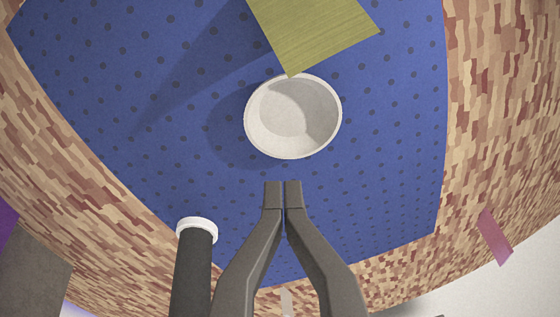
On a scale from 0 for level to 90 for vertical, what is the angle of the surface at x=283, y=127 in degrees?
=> 0°
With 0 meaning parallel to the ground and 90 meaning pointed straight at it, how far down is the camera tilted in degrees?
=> 50°
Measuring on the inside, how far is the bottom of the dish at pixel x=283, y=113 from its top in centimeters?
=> 2.7 cm
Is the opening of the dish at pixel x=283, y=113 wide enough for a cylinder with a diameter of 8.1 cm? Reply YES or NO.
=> YES
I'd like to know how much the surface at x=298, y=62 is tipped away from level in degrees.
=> 50°
